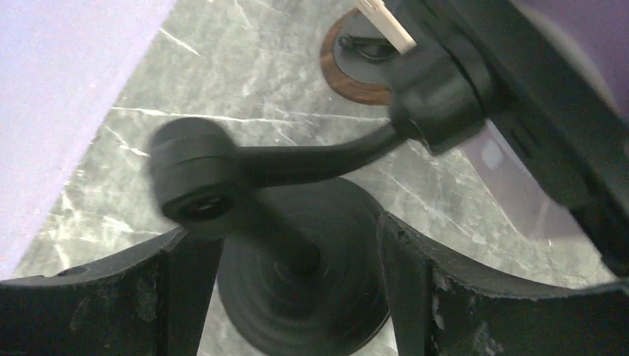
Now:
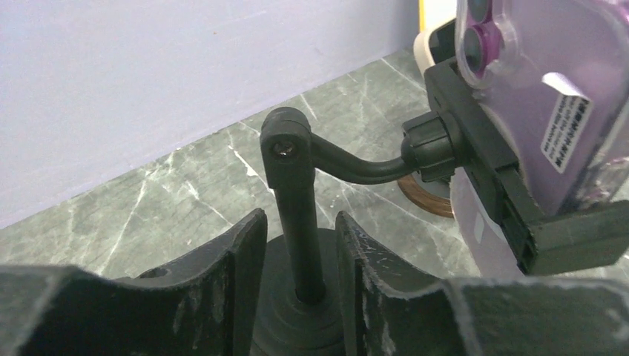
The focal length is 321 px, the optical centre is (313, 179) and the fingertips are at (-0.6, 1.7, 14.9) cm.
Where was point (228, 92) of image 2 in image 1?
[68, 80]
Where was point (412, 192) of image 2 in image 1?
[353, 93]
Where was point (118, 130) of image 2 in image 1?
out of view
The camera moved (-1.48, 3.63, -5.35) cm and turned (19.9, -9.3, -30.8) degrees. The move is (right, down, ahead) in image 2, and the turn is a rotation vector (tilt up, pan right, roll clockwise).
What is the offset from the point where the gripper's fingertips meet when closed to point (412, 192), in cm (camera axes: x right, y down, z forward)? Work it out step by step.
Same point in image 1: (353, 93)
Lens distortion: small
With the camera's turn undone = (353, 93) rotated by (-19.9, 9.3, 30.8) degrees = (414, 248)
Shift in y = 248 - 192 = 56 px
Pixels from centre = 248 - 179 = 69 px
Depth = (focal length * move down - pixels from centre * move ahead) / shift = (321 * 3.63 - 69 * (-5.35)) / 56 = (1165.23 - (-369.15)) / 56 = 1534.38 / 56 = 27.4 cm
Right of the camera = (x - centre x) * depth / focal length = (412 - 313) * 27.4 / 321 = 8.5 cm
Down from the camera = (y - centre y) * depth / focal length = (192 - 179) * 27.4 / 321 = 1.1 cm
From the fingertips = (right, down, depth) - fingertips = (8.5, 1.1, 27.4) - (-0.6, 1.7, 14.9) = (9.1, -0.6, 12.5) cm
Between the fingers? no
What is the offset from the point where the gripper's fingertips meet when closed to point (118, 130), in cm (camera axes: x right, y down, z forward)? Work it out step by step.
Same point in image 1: out of view, so can't triangulate
Estimated depth ≈ 32.1 cm
Right of the camera ≈ -19.8 cm
Down from the camera ≈ -5.0 cm
From the fingertips = (right, down, depth) - fingertips = (-19.8, -5.0, 32.1) - (-0.6, 1.7, 14.9) = (-19.2, -6.7, 17.2) cm
Between the fingers? no
